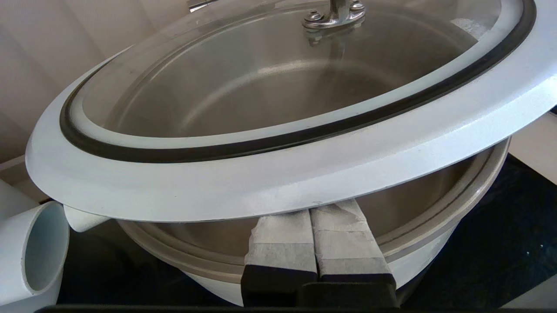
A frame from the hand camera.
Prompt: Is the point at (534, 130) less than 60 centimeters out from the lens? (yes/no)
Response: Yes.

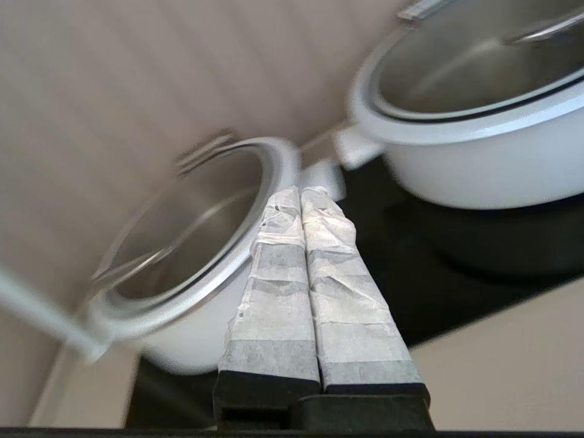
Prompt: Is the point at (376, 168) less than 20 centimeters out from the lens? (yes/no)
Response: No.

